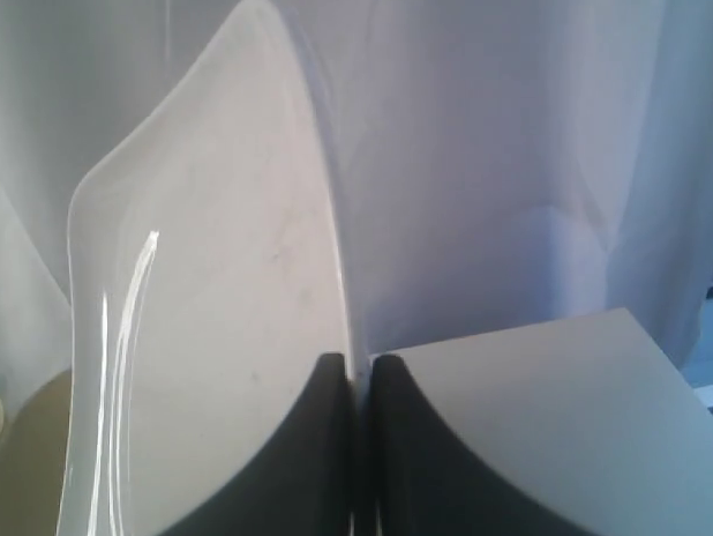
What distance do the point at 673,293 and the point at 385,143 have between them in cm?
38.6

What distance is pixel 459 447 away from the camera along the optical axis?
8.2 cm

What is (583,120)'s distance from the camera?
1.736 feet

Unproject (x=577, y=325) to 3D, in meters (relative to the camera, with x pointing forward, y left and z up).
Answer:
(0.554, -0.212, -0.054)

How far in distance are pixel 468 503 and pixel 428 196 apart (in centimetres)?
48.4

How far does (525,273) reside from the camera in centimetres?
62.4

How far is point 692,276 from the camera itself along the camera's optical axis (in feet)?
2.066

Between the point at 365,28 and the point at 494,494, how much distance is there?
0.426m

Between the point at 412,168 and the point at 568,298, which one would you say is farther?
the point at 568,298

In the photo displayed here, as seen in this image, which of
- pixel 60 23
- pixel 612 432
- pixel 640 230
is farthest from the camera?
pixel 640 230

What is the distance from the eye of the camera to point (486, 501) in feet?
0.221

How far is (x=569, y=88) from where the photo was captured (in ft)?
1.665

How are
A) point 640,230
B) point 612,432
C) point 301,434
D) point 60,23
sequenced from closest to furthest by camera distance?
1. point 301,434
2. point 60,23
3. point 612,432
4. point 640,230

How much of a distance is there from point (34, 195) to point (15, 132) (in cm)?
5.5

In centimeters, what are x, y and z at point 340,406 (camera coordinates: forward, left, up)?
(9.4, 0.3, -2.2)

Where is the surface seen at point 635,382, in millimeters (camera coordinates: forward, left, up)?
(492, -235, -97)

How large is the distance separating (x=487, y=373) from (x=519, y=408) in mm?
45

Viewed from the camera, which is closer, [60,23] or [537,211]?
[60,23]

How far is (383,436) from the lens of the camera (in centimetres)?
8.7

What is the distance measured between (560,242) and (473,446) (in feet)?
0.836

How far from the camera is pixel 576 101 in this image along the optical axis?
0.516 metres

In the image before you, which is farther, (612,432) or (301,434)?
(612,432)

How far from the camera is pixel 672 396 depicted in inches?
18.73
